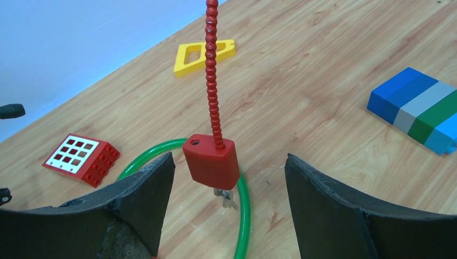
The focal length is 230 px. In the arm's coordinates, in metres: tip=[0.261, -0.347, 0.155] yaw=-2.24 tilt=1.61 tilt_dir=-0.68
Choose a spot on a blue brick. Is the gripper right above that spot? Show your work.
Blue brick: pixel (424, 82)
Going straight down, the gripper lands at: (230, 158)
Offset right in the image ≈ 0.210 m
Offset up in the image ≈ 0.142 m
Image right, in the arm's axes = (cos(yaw), sin(yaw)) = (cos(-2.24), sin(-2.24)) = (-0.620, -0.784)
Image up, in the arm's axes = (-sin(yaw), cos(yaw)) = (0.784, -0.620)
Move = offset right * image right + offset up * image up = 0.210 * (-0.620, -0.784) + 0.142 * (0.784, -0.620) = (-0.019, -0.253) m
Goal = tip + move = (0.261, -0.347) + (-0.019, -0.253) = (0.242, -0.600) m
Length of the move = sqrt((-0.019)^2 + (-0.253)^2) = 0.254 m
Lined up (within 0.02 m)? 0.254 >= 0.02, so no
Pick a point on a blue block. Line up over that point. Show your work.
Blue block: pixel (407, 75)
Going straight down, the gripper lands at: (230, 158)
Offset right in the image ≈ 0.198 m
Offset up in the image ≈ 0.158 m
Image right, in the arm's axes = (cos(yaw), sin(yaw)) = (cos(-2.24), sin(-2.24)) = (-0.620, -0.784)
Image up, in the arm's axes = (-sin(yaw), cos(yaw)) = (0.784, -0.620)
Move = offset right * image right + offset up * image up = 0.198 * (-0.620, -0.784) + 0.158 * (0.784, -0.620) = (0.001, -0.253) m
Goal = tip + move = (0.261, -0.347) + (0.001, -0.253) = (0.262, -0.600) m
Length of the move = sqrt(0.001^2 + (-0.253)^2) = 0.253 m
Lined up before moving (within 0.02 m)? 0.253 >= 0.02, so no
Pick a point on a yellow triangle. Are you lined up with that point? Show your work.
Yellow triangle: pixel (185, 68)
Going straight down, the gripper lands at: (230, 158)
Offset right in the image ≈ -0.125 m
Offset up in the image ≈ 0.303 m
Image right, in the arm's axes = (cos(yaw), sin(yaw)) = (cos(-2.24), sin(-2.24)) = (-0.620, -0.784)
Image up, in the arm's axes = (-sin(yaw), cos(yaw)) = (0.784, -0.620)
Move = offset right * image right + offset up * image up = -0.125 * (-0.620, -0.784) + 0.303 * (0.784, -0.620) = (0.315, -0.090) m
Goal = tip + move = (0.261, -0.347) + (0.315, -0.090) = (0.576, -0.437) m
Length of the move = sqrt(0.315^2 + (-0.090)^2) = 0.328 m
Lined up (within 0.02 m)? 0.328 >= 0.02, so no
